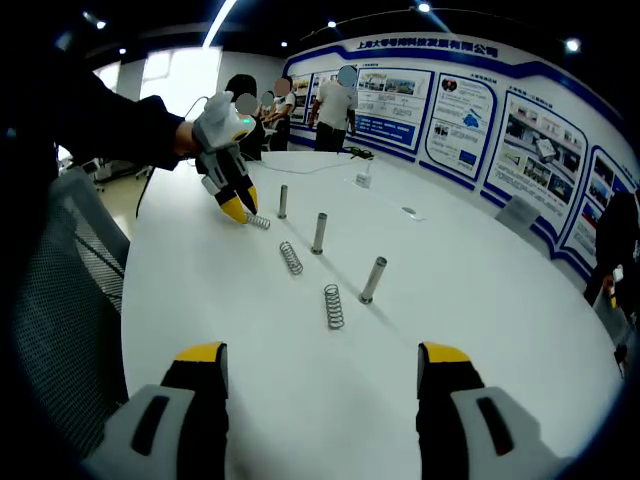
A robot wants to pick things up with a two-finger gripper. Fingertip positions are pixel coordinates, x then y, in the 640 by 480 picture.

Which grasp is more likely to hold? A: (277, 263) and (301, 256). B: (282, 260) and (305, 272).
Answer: A

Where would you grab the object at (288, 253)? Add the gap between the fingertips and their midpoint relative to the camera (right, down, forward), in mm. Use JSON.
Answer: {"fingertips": [[276, 261], [302, 257]], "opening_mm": 35, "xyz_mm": [-43, 15, 266]}

